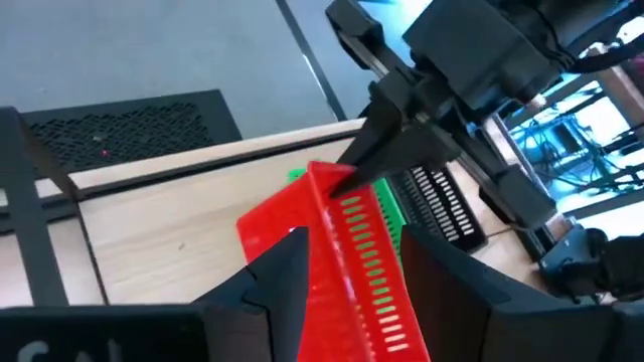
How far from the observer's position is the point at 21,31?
3.913 feet

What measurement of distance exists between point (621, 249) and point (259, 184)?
0.56 metres

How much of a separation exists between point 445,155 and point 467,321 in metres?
0.13

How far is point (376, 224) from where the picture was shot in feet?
0.80

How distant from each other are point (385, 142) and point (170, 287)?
21.8 cm

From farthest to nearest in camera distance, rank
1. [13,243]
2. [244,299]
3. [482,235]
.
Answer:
[482,235]
[13,243]
[244,299]

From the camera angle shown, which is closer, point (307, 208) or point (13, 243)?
point (307, 208)

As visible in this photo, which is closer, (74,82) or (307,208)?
(307,208)

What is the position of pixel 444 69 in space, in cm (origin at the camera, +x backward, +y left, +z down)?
(-17.7, -6.5, -6.2)

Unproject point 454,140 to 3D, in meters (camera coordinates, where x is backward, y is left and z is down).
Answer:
(-0.199, -0.079, -0.027)

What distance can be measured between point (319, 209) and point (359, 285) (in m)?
0.08

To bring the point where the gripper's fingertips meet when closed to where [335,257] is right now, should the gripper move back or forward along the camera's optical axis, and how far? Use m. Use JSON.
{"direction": "forward", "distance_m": 0.082}

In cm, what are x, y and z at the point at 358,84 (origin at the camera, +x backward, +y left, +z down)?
(-189.4, -19.4, -57.7)

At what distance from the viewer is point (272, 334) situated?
0.198ft

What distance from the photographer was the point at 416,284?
92 millimetres

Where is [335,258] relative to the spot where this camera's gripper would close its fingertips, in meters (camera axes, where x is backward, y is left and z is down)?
(-0.082, 0.004, 0.025)

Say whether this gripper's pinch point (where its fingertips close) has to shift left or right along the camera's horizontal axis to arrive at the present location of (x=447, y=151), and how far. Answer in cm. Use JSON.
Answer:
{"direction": "right", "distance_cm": 5.9}

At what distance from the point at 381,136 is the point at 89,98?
1.38 meters

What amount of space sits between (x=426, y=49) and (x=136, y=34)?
1606 mm

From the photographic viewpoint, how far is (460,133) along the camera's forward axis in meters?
0.20

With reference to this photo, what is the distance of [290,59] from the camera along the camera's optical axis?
1.74m

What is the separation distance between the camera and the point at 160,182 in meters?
0.32

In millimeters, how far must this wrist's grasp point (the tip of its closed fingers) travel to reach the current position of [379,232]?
139

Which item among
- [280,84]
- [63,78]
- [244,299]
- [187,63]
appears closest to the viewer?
[244,299]

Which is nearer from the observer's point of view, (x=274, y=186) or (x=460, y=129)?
(x=460, y=129)

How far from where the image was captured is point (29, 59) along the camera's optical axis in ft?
3.82

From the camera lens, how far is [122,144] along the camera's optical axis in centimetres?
62.0
